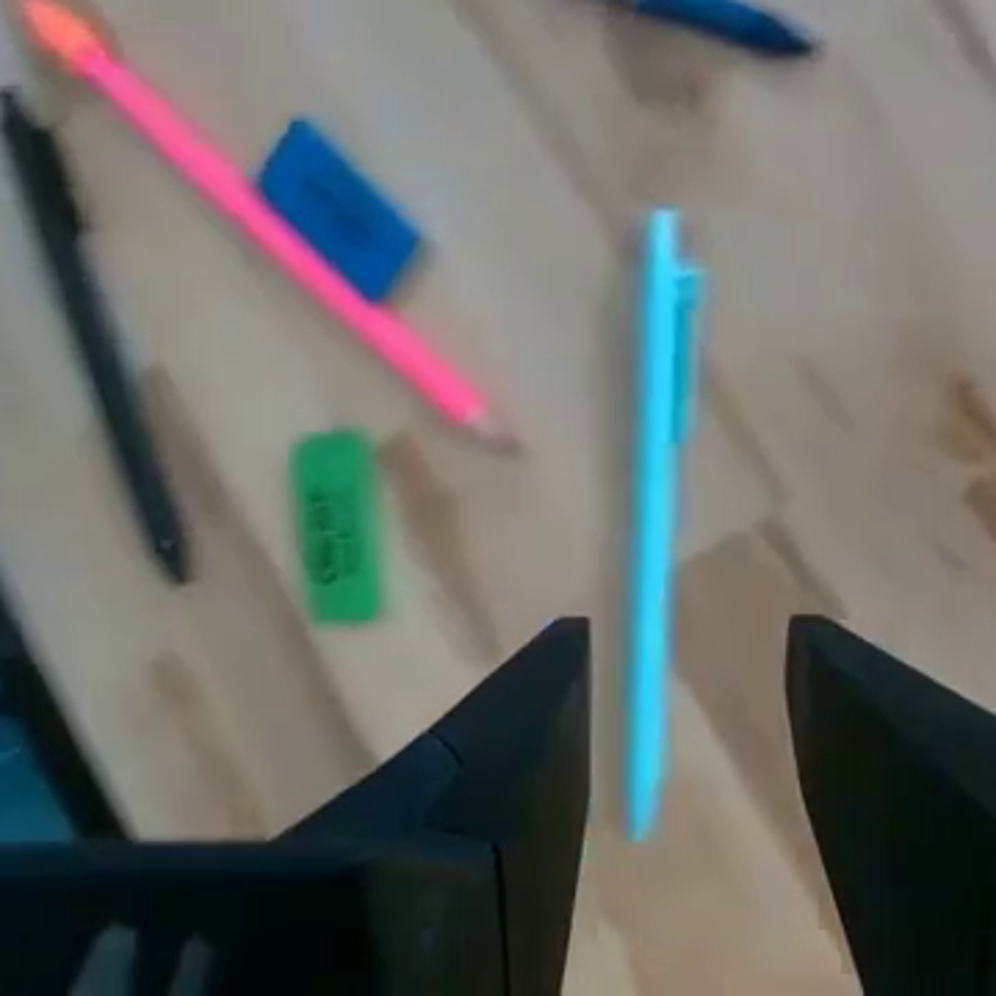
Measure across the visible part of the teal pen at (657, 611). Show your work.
Actual size ≈ 14.7 cm
Opposite edges: (649, 834), (674, 212)
Apparent size = √((674 - 649)² + (834 - 212)²) = 623 px
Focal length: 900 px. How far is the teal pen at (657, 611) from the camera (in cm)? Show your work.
Depth = focal length × actual size / apparent size = 900 × 14.7 / 623 = 21.2 cm
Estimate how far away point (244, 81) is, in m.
0.228
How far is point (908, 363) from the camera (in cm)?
18.8
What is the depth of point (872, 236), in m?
0.187
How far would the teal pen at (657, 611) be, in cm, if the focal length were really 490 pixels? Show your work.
Depth = focal length × actual size / apparent size = 490 × 14.7 / 623 = 11.6 cm
